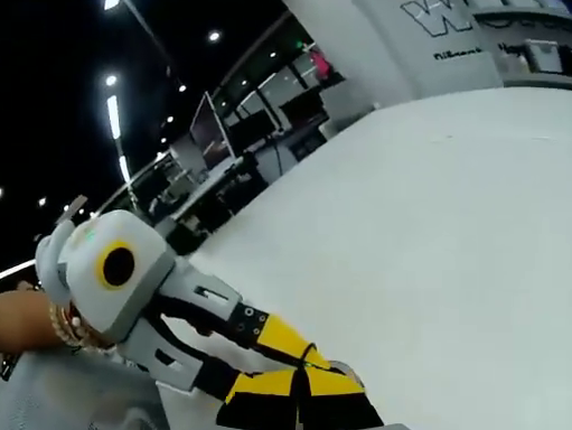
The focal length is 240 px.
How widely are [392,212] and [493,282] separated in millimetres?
144

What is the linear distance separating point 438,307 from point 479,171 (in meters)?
0.189

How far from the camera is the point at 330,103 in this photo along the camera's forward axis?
5.733 ft

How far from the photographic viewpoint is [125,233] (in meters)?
0.114

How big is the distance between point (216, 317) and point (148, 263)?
0.177 feet

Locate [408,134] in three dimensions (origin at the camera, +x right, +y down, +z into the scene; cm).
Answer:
(24.4, -17.3, 42.2)

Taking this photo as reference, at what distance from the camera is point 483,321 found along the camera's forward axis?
0.316ft

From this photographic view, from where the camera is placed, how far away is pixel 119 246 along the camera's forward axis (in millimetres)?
109

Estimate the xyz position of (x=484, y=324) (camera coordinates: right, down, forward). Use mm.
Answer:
(121, 62, 94)

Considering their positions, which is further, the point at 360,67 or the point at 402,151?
the point at 360,67

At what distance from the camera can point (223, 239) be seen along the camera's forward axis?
514 mm

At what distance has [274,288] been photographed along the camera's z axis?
251 mm

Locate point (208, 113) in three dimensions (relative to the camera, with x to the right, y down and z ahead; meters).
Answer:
(-0.235, -0.314, 0.651)

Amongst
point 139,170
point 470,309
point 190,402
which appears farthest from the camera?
point 139,170

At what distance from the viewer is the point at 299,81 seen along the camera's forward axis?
2.961 metres

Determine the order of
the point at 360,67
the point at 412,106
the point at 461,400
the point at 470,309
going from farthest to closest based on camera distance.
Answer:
1. the point at 360,67
2. the point at 412,106
3. the point at 470,309
4. the point at 461,400

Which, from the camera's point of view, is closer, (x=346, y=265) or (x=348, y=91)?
(x=346, y=265)

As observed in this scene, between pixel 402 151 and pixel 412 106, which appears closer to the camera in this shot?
pixel 402 151

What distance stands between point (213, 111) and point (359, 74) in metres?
1.503

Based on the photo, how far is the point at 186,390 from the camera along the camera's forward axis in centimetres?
9.7

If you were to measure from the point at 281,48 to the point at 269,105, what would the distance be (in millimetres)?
989

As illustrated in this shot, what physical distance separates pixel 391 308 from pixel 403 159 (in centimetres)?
27.0

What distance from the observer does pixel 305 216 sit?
361 millimetres
